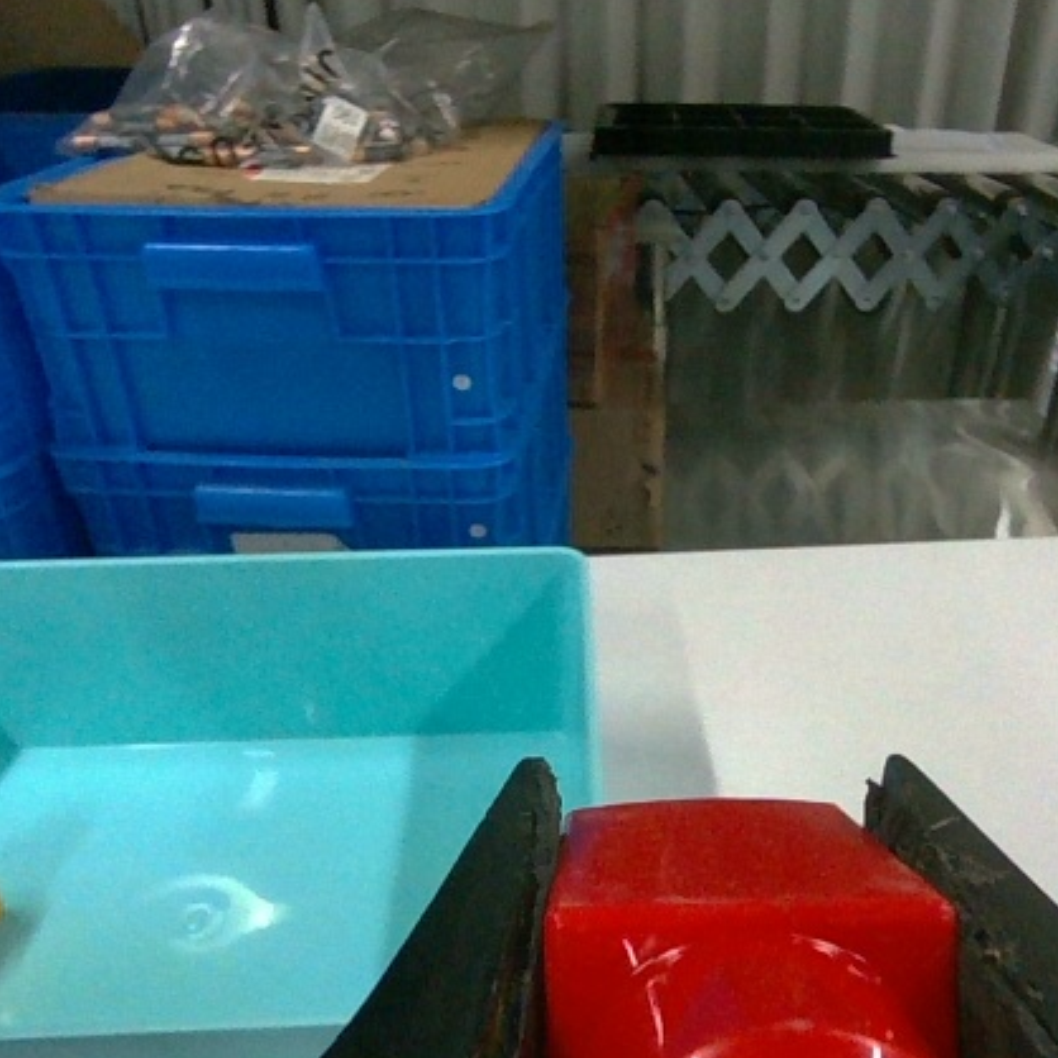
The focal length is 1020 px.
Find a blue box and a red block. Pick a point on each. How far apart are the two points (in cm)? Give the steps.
Blue box: pixel (201, 709), depth ≈ 47.9 cm
Red block: pixel (747, 963), depth ≈ 7.5 cm
Gap across the image ≈ 20.6 cm
Depth gap = 47.9 − 7.5 = 40.4 cm
Distance = √(gap across the image² + depth gap²) = √(20.6² + 40.4²) = 45.3 cm
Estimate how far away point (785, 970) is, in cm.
7.4
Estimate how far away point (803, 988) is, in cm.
7.2
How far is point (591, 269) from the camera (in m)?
1.015
